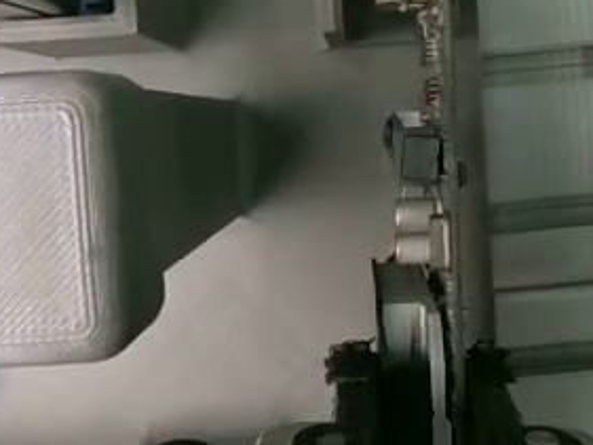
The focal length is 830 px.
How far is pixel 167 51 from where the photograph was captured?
215 millimetres

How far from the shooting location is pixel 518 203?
0.722 feet

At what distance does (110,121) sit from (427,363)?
8.0cm

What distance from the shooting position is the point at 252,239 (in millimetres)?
225

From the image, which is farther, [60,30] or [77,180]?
[60,30]

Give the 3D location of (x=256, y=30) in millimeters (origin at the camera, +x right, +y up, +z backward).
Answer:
(-10, 51, -218)

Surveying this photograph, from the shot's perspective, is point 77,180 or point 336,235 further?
point 336,235

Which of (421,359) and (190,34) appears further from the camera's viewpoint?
(190,34)

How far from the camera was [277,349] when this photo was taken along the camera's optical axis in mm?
228

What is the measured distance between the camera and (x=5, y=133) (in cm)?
8.1

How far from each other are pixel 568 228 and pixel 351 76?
0.234ft

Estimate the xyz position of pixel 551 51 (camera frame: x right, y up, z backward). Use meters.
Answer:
(0.068, 0.045, -0.214)

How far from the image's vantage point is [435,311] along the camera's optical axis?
0.144 metres

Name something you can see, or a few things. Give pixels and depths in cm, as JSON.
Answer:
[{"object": "gpu", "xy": [433, 230], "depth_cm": 15.2}]

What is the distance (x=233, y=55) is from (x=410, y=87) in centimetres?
4.8

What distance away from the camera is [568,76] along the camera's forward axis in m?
0.214

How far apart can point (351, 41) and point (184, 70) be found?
0.045 m

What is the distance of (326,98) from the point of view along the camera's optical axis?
0.218 meters
